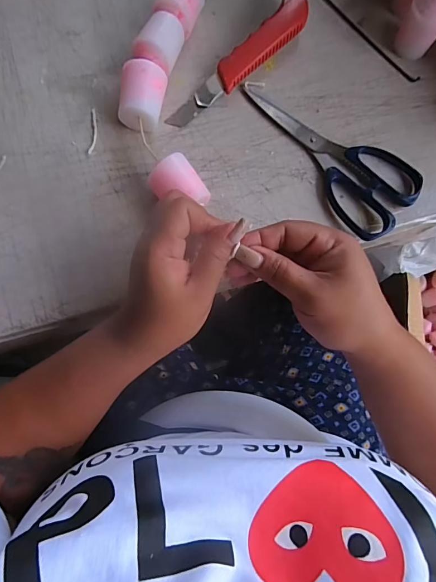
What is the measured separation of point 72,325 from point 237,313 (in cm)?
24.1

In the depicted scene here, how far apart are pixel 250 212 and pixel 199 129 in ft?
0.30

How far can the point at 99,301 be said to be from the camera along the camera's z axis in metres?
0.31

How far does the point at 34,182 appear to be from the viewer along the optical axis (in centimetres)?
32.7

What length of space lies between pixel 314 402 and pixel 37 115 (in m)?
0.40

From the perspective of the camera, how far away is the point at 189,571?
0.16 metres

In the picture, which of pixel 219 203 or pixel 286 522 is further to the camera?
pixel 219 203

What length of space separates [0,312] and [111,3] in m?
0.31

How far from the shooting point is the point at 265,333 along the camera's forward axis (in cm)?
48.1

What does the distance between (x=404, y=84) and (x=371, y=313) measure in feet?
0.89

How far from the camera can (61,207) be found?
0.33 meters

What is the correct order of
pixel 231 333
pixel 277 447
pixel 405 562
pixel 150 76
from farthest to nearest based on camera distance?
pixel 231 333
pixel 150 76
pixel 277 447
pixel 405 562

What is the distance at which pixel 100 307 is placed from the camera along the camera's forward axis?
0.31 meters

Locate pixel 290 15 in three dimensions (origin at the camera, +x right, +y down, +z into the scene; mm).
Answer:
(67, -256, 372)

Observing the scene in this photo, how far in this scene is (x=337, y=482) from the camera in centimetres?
20.2

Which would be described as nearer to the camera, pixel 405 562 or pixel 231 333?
pixel 405 562

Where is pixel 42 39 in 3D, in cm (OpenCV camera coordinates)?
(-16.6, -23.5, 36.2)

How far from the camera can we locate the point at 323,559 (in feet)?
0.56

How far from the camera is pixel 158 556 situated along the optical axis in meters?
0.16

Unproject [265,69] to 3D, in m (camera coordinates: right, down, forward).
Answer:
(0.044, -0.210, 0.374)

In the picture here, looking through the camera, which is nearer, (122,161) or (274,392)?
(122,161)

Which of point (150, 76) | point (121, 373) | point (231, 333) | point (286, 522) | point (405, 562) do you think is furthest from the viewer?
point (231, 333)
